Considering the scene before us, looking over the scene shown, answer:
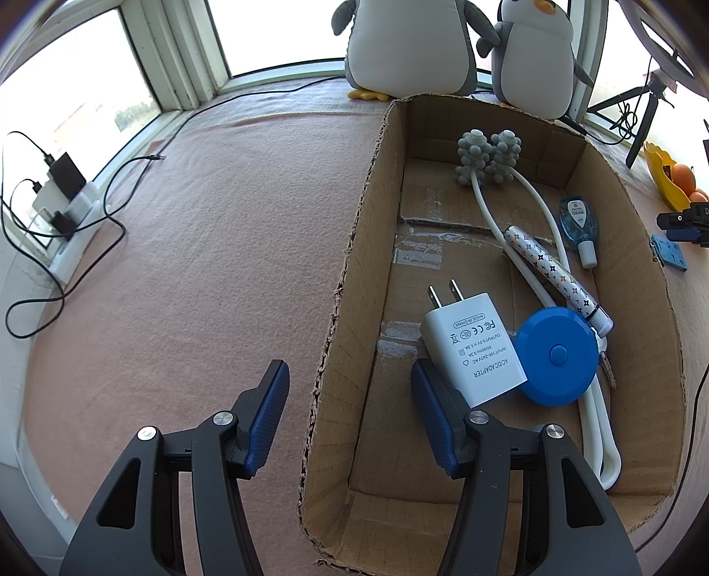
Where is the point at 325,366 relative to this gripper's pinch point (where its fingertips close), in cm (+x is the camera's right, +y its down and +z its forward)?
(-0.6, -1.5, -5.5)

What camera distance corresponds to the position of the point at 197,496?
0.045m

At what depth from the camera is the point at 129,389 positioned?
0.141 meters

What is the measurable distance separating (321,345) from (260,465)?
8.0cm

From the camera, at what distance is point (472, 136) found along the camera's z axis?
5.71 inches

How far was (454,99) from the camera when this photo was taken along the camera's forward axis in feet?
0.513

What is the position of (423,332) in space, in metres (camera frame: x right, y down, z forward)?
(0.034, 0.017, 0.121)

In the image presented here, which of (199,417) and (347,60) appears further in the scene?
(347,60)

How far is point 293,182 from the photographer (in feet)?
0.704

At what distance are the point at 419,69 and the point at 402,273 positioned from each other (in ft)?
0.930

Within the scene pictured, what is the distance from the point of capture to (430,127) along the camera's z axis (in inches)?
7.22

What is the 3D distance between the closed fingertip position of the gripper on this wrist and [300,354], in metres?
0.030

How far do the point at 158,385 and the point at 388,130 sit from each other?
21.8 centimetres

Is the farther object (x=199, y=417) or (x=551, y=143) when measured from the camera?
(x=551, y=143)

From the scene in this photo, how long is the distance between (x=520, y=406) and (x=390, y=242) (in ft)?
0.379

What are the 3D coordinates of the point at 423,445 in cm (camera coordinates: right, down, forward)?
(3.5, 7.0, 11.1)

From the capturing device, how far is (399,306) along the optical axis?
0.148m

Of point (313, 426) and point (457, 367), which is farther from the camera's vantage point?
point (457, 367)

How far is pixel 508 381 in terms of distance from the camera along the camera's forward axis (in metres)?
0.098

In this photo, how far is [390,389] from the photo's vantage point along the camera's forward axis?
12.6 cm

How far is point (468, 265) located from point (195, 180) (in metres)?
0.277

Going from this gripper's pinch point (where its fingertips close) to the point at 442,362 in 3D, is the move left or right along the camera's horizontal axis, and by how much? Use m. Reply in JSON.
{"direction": "right", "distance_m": 0.039}

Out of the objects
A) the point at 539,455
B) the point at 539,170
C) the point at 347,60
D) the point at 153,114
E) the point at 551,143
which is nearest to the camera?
the point at 539,455

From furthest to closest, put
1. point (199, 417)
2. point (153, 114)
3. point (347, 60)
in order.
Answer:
point (153, 114), point (347, 60), point (199, 417)

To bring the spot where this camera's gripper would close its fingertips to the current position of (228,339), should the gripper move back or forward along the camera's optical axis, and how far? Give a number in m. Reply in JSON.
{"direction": "forward", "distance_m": 0.023}

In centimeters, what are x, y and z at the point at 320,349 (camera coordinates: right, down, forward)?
(-1.5, 2.9, 14.5)

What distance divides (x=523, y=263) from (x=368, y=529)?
159 mm
